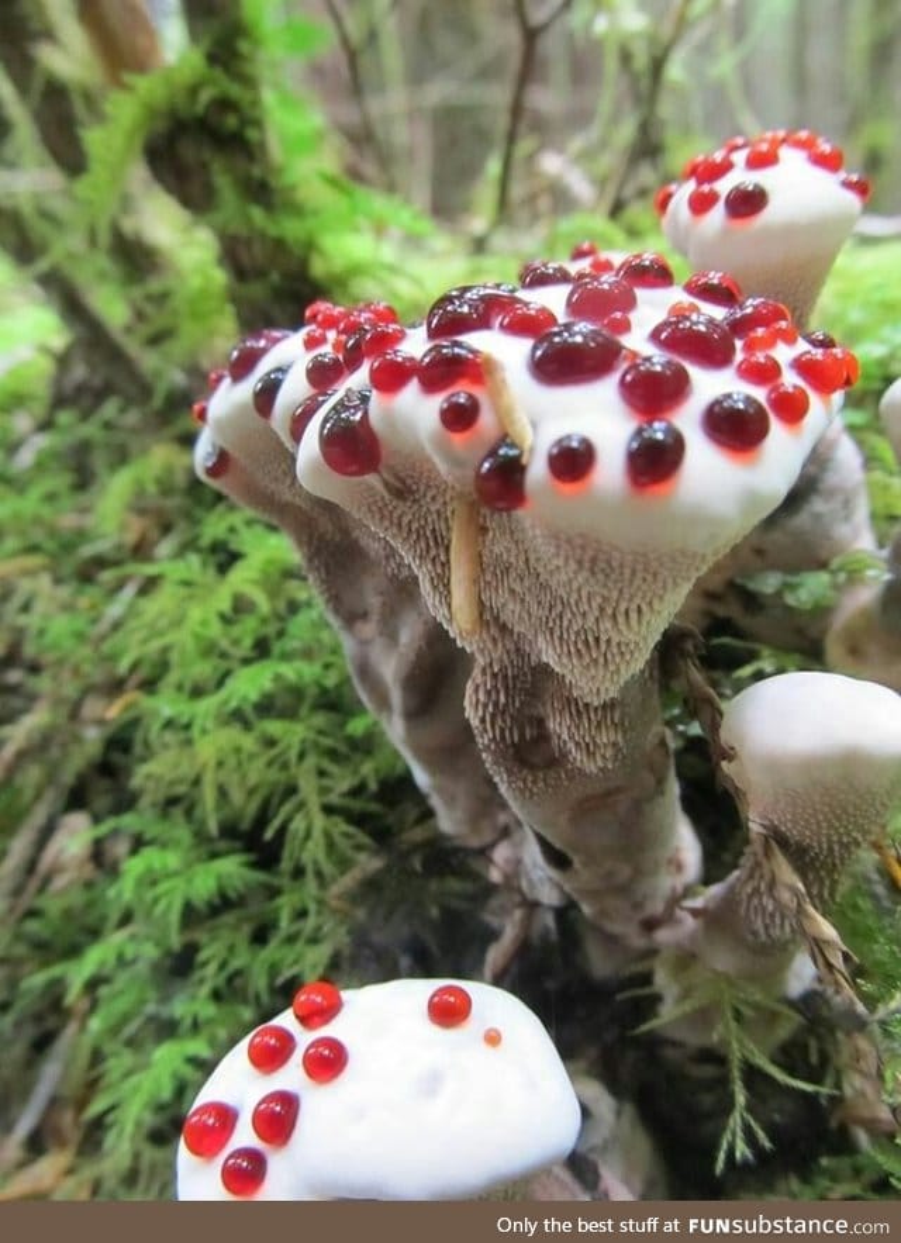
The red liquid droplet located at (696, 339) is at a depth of 12.2cm.
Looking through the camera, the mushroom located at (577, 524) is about 11.9cm away.
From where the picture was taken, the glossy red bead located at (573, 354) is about 11.9cm away.
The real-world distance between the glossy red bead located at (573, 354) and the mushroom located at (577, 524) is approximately 1.4cm.
